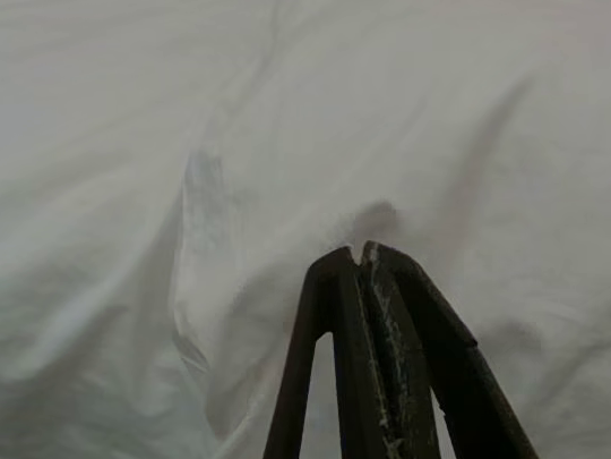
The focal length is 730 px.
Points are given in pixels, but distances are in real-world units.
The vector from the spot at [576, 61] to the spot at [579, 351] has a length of 13.0 cm.
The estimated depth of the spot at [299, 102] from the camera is 35.2 cm.
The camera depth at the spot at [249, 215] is 34.1 cm.
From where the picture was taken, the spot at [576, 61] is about 33.3 cm away.
